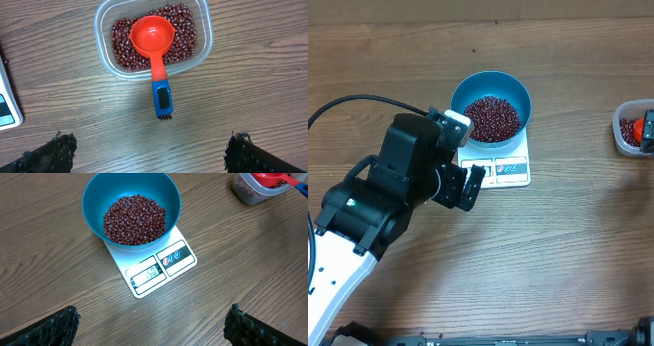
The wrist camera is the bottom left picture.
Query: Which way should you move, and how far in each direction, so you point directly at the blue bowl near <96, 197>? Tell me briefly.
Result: Shift 10.9 cm left and 5.0 cm up.
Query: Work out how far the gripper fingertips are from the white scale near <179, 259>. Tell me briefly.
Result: About 24.3 cm from the white scale near <179, 259>.
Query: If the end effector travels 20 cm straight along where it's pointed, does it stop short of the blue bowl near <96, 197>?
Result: yep
